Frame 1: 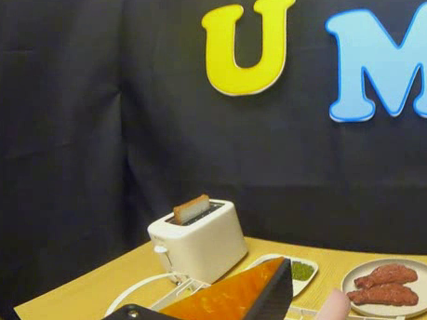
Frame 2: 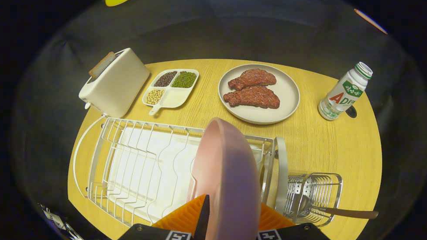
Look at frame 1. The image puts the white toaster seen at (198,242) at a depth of 64 cm.
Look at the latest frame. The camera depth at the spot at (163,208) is 23 cm.
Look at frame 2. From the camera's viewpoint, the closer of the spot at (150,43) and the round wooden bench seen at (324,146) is the round wooden bench seen at (324,146).
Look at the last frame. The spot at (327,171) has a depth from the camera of 21 cm.
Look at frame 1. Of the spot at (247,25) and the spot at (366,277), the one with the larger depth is the spot at (247,25).
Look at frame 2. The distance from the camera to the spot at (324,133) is 26 cm.
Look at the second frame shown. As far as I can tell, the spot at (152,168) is 28 cm from the camera.
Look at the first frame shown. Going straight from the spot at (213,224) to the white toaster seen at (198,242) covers 6 cm.
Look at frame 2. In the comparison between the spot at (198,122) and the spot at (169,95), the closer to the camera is the spot at (198,122).
